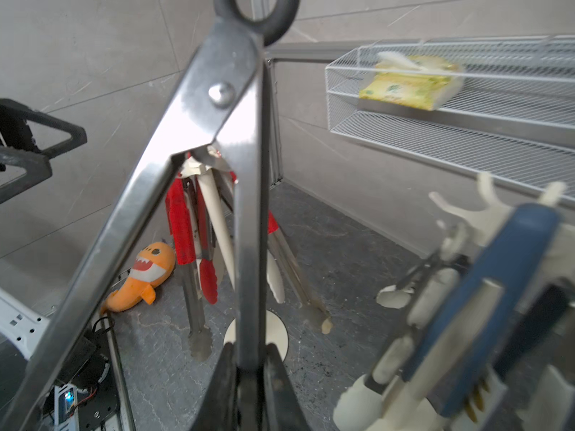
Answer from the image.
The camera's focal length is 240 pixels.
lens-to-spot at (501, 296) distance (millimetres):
149
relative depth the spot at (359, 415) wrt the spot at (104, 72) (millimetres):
-265
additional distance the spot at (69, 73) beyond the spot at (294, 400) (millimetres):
409
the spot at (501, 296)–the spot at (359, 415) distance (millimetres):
182
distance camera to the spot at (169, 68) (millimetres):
610
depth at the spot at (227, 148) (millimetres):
58
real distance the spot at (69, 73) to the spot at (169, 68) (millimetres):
226
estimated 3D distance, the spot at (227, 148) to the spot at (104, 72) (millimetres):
691
